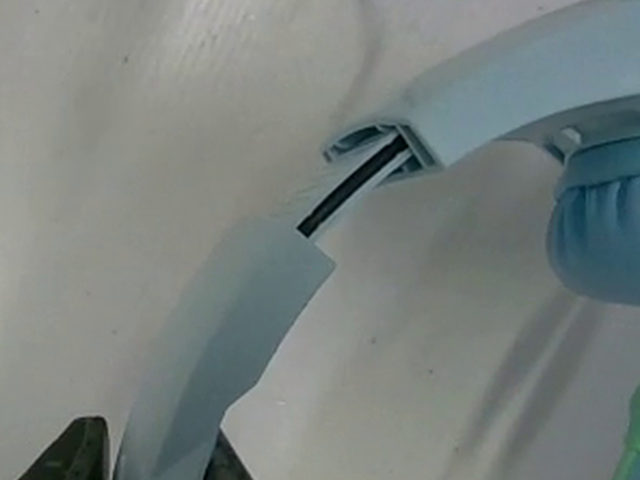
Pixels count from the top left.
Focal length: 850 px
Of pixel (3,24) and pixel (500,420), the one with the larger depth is pixel (500,420).
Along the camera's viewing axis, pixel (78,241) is 266 millimeters out.
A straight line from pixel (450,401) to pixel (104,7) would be 172 millimeters long.
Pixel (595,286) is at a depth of 140 millimeters.
